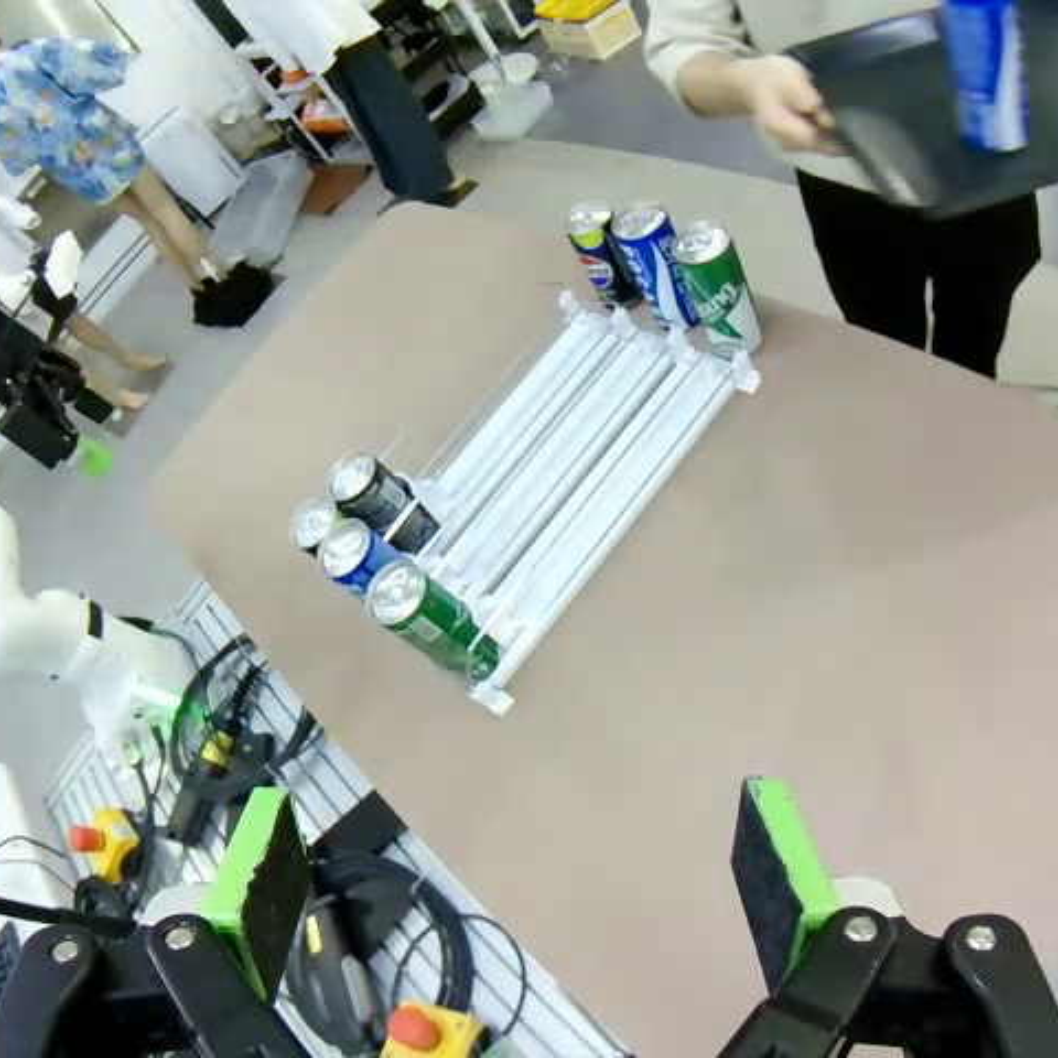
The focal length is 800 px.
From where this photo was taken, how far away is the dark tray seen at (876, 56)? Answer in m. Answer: 0.60 m
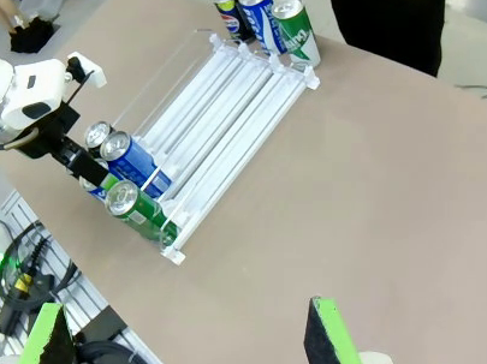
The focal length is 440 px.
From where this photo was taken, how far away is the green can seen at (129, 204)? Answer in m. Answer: 0.57 m
